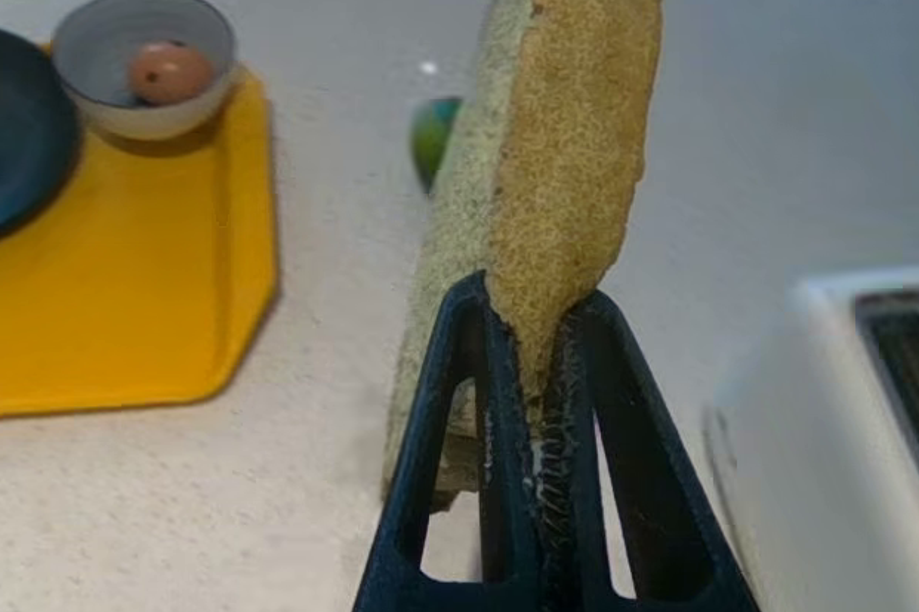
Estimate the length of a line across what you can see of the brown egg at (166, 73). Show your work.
Actual size ≈ 5.6 cm
Opposite edges: (129, 73), (213, 73)
Size in pixels = 213 - 129 = 84 px
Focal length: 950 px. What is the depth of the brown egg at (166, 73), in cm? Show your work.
Distance = focal length × actual size / size in pixels = 950 × 5.6 / 84 = 63.3 cm
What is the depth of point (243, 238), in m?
0.586
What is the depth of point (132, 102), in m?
0.652
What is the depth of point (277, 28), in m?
0.722
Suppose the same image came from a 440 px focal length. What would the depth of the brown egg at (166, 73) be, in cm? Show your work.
Distance = focal length × actual size / size in pixels = 440 × 5.6 / 84 = 29.3 cm
